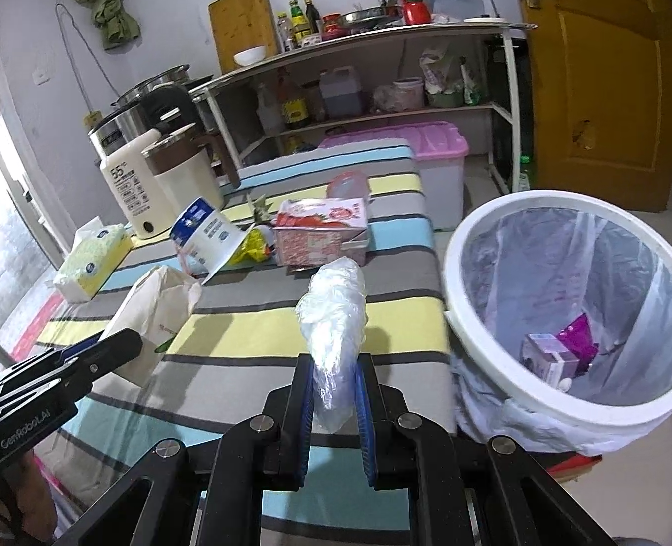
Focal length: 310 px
(1) What's the spatial distance between the bin seen at (578, 401) and the surface at (434, 460)? Tell me briefly.
Solution: Roughly 11.6 cm in a straight line.
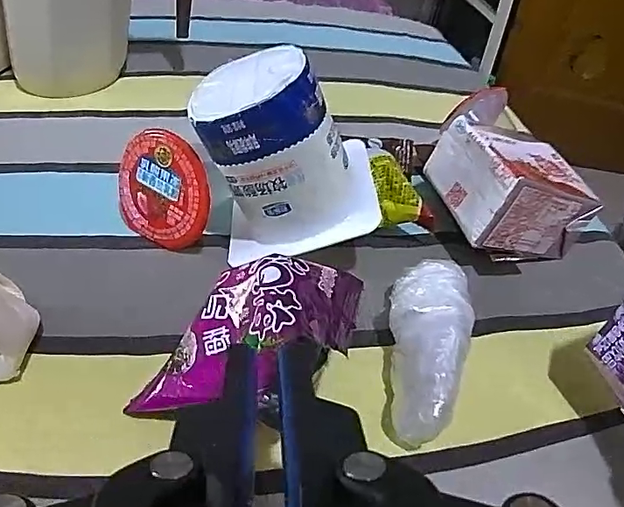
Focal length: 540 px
(2) What's the spatial distance between the red lid seen at (164, 202) and the yellow wrapper seen at (390, 193)? Tell me briefly.
Solution: Roughly 9.2 cm in a straight line.
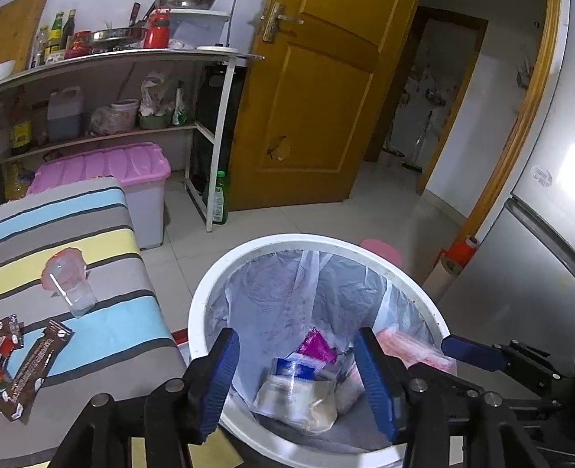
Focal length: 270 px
(3) What's the spatial distance between the white bin seen at (198, 307) and the yogurt cup seen at (72, 284)? Tell me briefly.
Solution: Roughly 11.8 cm in a straight line.
